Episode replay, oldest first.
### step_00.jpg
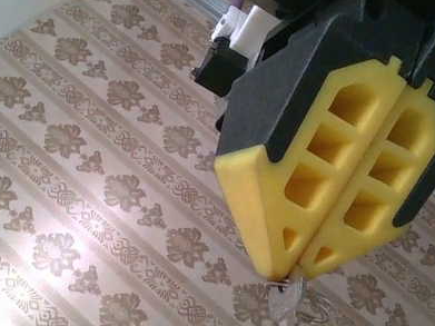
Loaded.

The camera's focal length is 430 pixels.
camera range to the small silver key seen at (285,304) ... 11.4 cm
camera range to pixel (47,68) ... 78.9 cm
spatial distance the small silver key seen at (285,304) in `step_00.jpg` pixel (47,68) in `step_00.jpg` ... 77.7 cm
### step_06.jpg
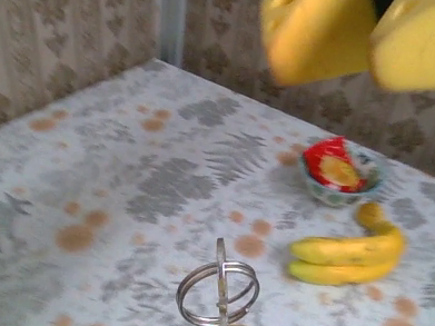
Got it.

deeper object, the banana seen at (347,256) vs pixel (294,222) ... pixel (294,222)
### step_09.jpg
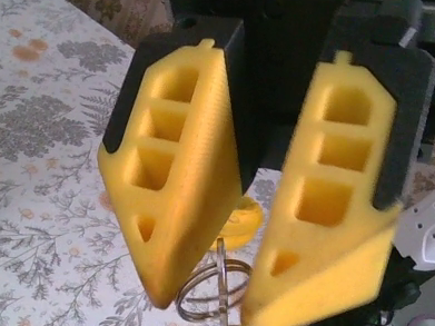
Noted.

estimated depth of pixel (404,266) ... 46.9 cm
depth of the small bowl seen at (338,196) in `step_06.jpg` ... 60.6 cm
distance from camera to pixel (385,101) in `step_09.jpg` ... 9.8 cm
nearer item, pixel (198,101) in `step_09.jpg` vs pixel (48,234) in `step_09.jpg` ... pixel (198,101) in `step_09.jpg`
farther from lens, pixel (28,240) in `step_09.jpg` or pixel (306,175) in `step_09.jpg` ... pixel (28,240) in `step_09.jpg`
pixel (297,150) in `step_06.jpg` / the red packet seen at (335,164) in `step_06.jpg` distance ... 11.0 cm
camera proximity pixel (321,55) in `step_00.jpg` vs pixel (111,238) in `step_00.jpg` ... pixel (321,55) in `step_00.jpg`
